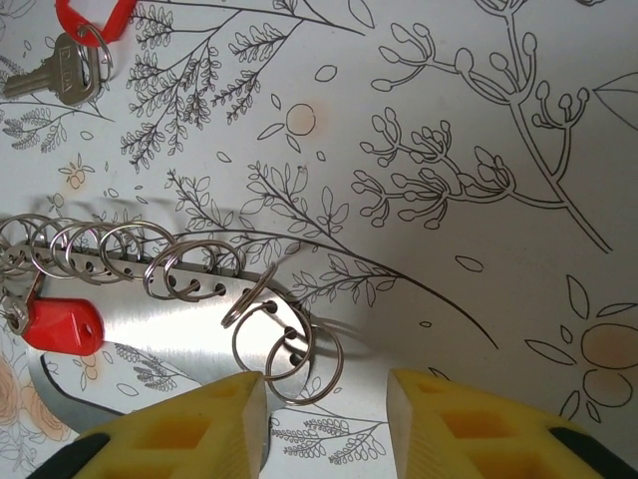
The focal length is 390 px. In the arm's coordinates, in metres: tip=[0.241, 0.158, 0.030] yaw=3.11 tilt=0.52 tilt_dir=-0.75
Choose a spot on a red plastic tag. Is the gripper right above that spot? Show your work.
Red plastic tag: pixel (65, 326)
Spot straight below the gripper: (353, 356)
Error right in the image ~ -0.118 m
Error up in the image ~ -0.004 m
Image right, in the arm's axes = (cos(yaw), sin(yaw)) = (cos(3.11), sin(3.11)) = (-1.000, 0.032)
Image up, in the arm's axes = (-sin(yaw), cos(yaw)) = (-0.032, -1.000)
Move = error right * image right + error up * image up = -0.118 * (-1.000, 0.032) + (-0.004) * (-0.032, -1.000) = (0.118, 0.000) m
Target = tip + move = (0.241, 0.158) + (0.118, 0.000) = (0.359, 0.158) m
Distance to move = sqrt(0.118**2 + 0.000**2) = 0.118 m
Lined up (within 0.02 m)? 0.118 >= 0.02, so no
